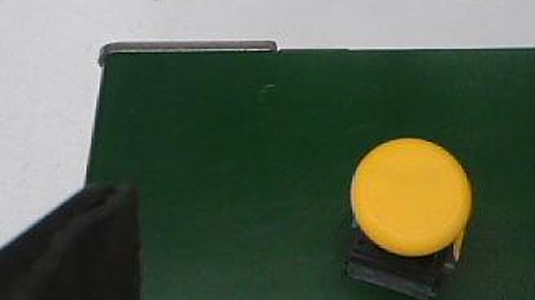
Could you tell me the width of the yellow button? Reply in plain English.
Roughly 4.1 cm.
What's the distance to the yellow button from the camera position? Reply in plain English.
Depth: 27.8 cm.
